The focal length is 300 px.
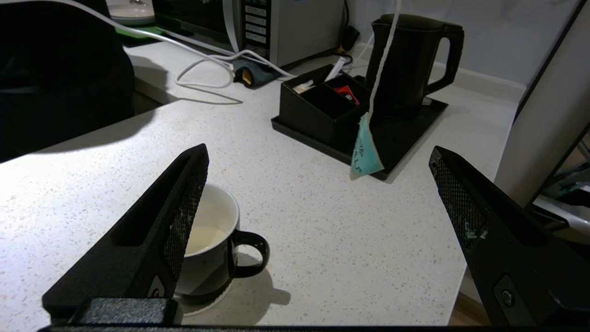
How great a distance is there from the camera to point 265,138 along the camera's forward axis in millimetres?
539

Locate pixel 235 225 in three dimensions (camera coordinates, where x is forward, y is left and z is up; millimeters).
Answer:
(254, 52, -49)

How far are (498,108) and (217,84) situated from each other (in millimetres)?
669

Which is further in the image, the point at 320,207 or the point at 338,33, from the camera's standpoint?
the point at 338,33

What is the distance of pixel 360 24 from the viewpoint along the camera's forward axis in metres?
0.910

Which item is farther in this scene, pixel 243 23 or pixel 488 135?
pixel 243 23

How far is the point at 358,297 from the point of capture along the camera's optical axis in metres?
0.315

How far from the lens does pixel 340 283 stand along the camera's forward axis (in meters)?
0.327

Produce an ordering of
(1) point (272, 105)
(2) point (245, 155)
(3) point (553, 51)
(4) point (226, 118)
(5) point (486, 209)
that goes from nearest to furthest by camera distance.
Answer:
(5) point (486, 209) → (2) point (245, 155) → (4) point (226, 118) → (1) point (272, 105) → (3) point (553, 51)

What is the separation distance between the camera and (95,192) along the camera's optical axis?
400 mm

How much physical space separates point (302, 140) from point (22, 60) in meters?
0.448

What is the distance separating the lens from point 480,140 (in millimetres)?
593

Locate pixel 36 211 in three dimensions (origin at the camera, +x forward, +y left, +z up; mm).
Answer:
(364, 318, -54)

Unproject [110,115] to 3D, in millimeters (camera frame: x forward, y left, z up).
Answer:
(564, 350, 96)

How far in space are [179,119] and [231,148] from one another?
14.0cm

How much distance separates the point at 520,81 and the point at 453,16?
0.803ft

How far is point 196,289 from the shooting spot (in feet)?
0.857

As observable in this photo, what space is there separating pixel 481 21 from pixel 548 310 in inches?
36.32

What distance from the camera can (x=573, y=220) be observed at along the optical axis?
1.314 m

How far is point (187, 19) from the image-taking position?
0.875m

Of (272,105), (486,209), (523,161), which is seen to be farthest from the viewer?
(523,161)

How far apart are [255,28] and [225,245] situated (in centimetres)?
61.1
